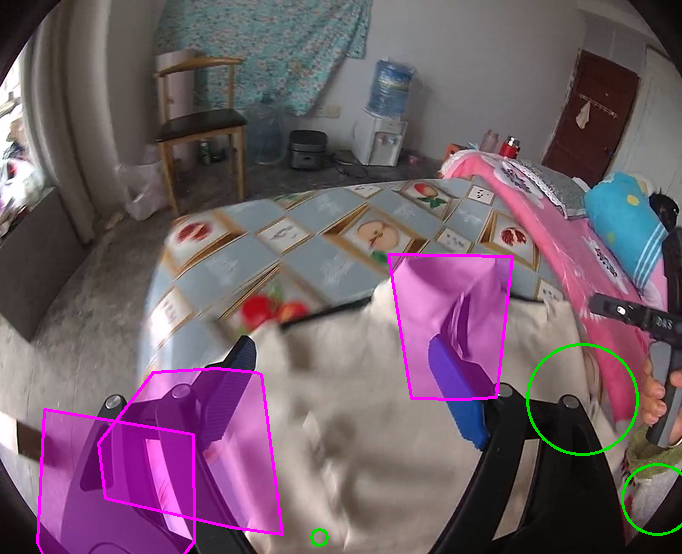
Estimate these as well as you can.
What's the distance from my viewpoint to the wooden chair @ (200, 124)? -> Approximately 0.907 meters.
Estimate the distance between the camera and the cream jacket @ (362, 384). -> Approximately 0.231 meters.
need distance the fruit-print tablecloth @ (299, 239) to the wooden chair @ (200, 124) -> Approximately 0.979 meters.
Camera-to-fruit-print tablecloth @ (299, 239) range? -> Approximately 0.388 meters.
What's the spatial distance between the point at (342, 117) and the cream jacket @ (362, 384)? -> Approximately 1.850 meters.
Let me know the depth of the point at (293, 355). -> Approximately 0.246 meters.
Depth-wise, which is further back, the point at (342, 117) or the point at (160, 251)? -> The point at (342, 117).
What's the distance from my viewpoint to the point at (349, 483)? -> Approximately 0.161 meters.
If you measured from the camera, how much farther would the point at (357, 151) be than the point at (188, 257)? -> Approximately 1.461 meters.
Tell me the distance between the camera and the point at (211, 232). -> Approximately 0.369 meters.
